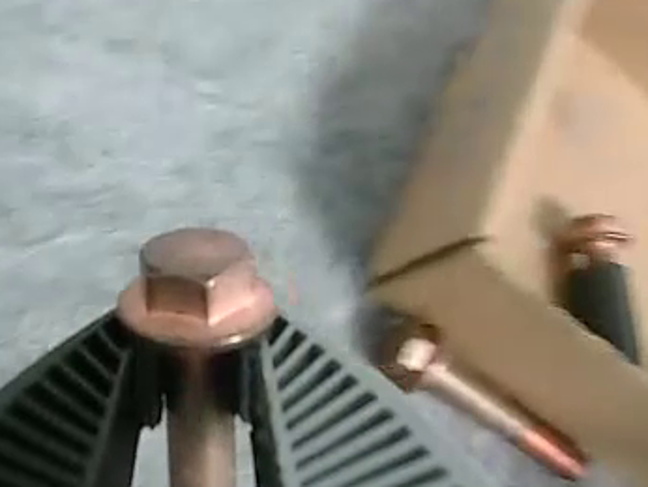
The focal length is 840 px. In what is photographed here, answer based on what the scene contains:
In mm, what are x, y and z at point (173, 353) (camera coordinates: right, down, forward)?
(-20, 15, 114)

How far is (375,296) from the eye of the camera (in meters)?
0.24

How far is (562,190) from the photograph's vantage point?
0.30 metres

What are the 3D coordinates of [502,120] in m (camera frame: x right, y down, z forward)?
(0.049, -0.034, 0.240)

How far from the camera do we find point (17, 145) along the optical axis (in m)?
0.20

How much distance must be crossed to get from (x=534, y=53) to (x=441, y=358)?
0.304 ft

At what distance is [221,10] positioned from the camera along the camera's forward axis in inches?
9.96

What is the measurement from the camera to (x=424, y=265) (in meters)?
0.23

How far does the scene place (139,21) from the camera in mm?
236

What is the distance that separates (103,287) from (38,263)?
17 mm

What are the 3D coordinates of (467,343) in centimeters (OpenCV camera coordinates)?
(3.9, 2.7, 24.0)

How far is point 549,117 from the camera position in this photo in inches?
12.21

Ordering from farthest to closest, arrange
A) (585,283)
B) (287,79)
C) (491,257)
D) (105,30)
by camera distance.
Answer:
(585,283), (287,79), (105,30), (491,257)

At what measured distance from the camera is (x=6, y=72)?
0.21 m

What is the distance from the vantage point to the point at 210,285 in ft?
0.38

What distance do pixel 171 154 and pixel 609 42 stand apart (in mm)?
186

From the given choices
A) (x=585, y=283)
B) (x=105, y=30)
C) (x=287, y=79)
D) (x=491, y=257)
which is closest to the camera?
(x=491, y=257)

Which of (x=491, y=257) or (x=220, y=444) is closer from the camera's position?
(x=220, y=444)

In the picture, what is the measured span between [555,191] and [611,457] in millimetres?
89

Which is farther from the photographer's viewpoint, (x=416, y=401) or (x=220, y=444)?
(x=416, y=401)

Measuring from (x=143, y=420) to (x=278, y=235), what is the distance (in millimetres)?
125

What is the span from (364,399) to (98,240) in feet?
0.41

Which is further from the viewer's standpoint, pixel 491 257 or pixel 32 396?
pixel 491 257
